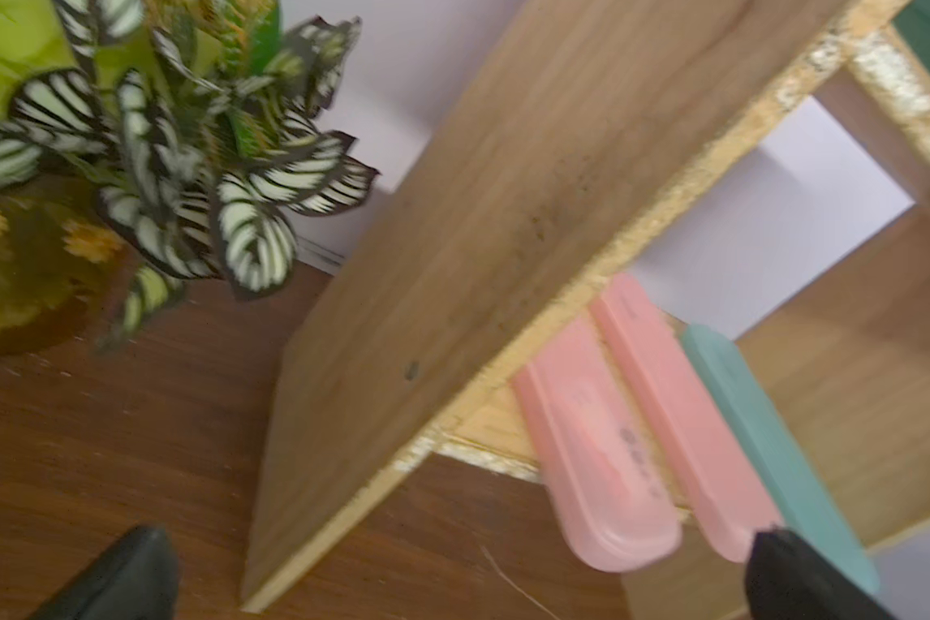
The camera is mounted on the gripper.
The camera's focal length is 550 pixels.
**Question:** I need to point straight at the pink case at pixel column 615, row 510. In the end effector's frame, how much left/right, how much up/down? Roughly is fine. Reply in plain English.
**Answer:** Shift 7 cm to the right and 14 cm down.

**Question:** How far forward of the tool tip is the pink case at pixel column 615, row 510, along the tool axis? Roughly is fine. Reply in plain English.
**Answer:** Close to 11 cm.

